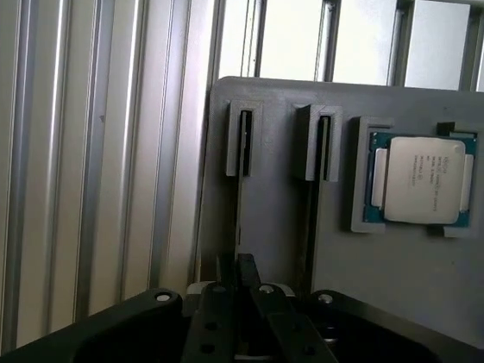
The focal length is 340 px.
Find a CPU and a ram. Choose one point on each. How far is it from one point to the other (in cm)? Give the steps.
CPU: at (419, 179), depth ≈ 16.6 cm
Ram: at (243, 146), depth ≈ 15.9 cm
Offset across the image ≈ 8.9 cm
Depth offset = 16.6 − 15.9 = 0.7 cm
Total distance = √(offset across the image² + depth offset²) = √(8.9² + 0.7²) = 8.9 cm
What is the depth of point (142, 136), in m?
0.183
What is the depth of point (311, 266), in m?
0.172
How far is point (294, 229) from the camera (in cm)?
18.0
